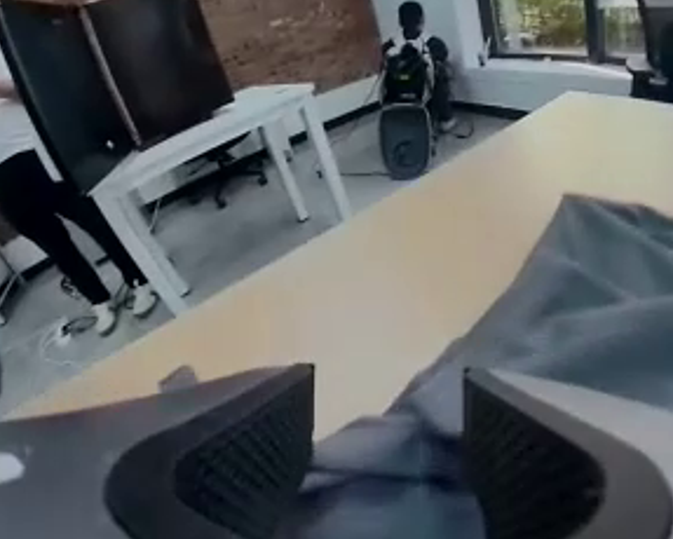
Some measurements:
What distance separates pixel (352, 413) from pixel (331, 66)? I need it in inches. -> roughly 129.6 in
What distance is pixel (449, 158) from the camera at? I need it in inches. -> I'd estimate 78.9 in.
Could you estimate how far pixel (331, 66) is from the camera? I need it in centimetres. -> It's 288.0 cm away.
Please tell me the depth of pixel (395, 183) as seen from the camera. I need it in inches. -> 77.1 in.
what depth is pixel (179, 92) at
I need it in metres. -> Roughly 1.008 m.
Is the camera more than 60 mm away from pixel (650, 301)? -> yes
